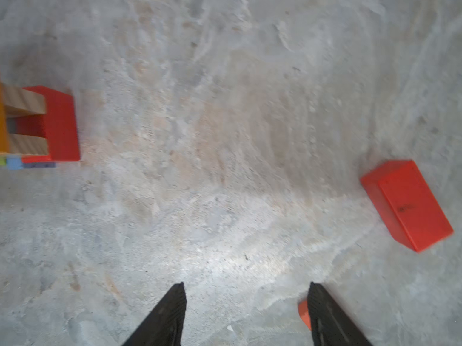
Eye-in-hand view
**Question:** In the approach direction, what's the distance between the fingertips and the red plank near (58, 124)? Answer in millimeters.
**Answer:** 127 millimeters.

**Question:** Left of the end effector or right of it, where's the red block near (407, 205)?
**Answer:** Right.

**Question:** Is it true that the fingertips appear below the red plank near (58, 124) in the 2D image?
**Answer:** Yes.

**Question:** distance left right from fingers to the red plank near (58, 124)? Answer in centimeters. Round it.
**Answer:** Left: 17 centimeters.

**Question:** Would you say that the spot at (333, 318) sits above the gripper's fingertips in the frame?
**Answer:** No.

